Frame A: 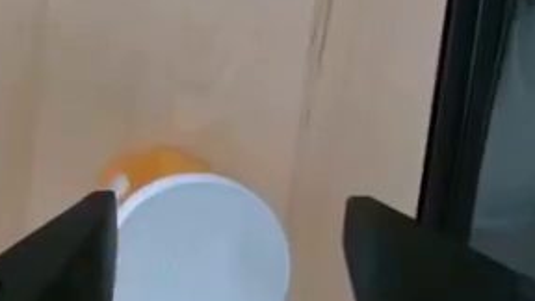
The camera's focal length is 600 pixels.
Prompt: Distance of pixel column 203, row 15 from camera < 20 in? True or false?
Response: true

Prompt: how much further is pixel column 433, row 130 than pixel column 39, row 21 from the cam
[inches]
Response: About 2.2 in.

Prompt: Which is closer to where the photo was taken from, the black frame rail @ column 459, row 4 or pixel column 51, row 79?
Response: It's pixel column 51, row 79.

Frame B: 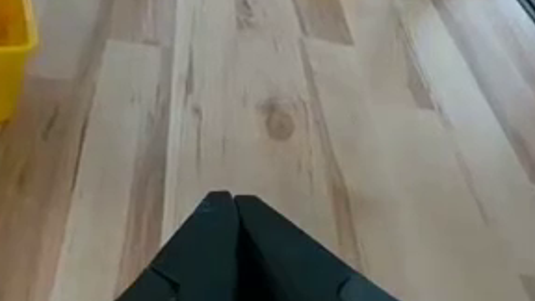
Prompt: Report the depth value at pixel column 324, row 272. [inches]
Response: 3.0 in.

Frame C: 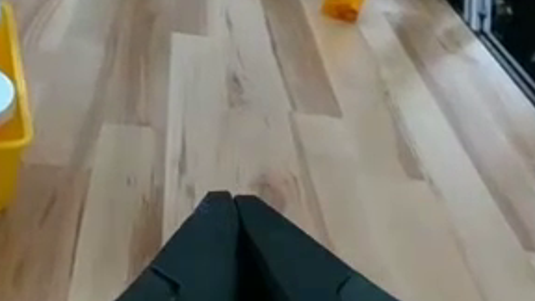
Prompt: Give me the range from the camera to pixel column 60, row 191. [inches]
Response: Looks like 13.1 in.

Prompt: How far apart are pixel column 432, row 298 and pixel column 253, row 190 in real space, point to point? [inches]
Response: approx 4.5 in

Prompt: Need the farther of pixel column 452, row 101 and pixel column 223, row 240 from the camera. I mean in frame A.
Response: Pixel column 452, row 101, it's more distant.

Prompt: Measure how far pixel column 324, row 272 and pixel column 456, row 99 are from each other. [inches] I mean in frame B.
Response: Straight line: 14.9 in.

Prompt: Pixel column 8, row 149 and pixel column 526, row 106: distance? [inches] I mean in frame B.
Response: Estimated: 13.8 in.

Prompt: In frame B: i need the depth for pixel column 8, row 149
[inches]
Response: 11.4 in or so.

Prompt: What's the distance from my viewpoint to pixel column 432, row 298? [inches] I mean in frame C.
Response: I'd say 13.4 in.

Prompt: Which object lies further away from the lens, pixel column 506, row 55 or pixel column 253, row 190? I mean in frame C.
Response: Pixel column 506, row 55 lies farther out.

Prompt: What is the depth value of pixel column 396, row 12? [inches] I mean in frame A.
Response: That's 8.6 in.

